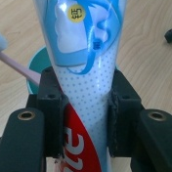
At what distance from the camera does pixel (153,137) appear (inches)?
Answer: 2.6 inches
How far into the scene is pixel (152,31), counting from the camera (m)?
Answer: 0.389 metres
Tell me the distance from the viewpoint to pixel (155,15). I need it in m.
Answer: 0.415 metres
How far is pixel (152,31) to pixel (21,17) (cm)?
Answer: 23.2 centimetres
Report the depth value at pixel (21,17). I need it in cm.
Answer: 35.8 centimetres
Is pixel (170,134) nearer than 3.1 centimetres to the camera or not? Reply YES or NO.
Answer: NO
